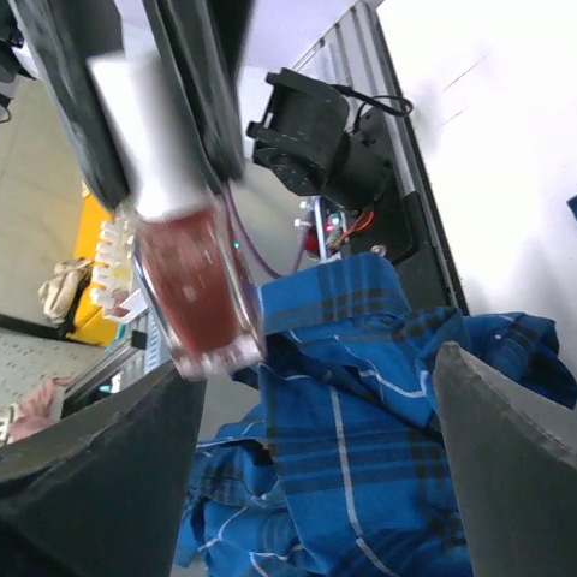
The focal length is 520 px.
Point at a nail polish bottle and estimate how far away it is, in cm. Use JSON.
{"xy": [200, 289], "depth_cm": 10.6}
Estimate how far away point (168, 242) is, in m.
0.101
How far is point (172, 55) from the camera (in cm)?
9.4
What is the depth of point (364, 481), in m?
0.273
